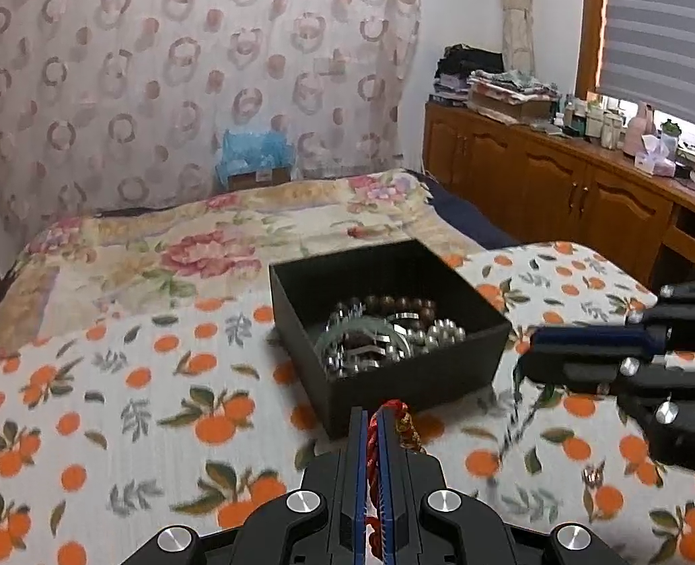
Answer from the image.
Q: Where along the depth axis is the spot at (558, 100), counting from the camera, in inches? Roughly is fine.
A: 66in
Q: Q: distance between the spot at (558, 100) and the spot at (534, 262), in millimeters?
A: 1696mm
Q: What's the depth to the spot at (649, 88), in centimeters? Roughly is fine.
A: 133cm
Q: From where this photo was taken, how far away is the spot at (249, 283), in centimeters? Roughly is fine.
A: 93cm
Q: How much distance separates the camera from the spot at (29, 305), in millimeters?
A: 771mm
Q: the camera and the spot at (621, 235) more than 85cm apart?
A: yep
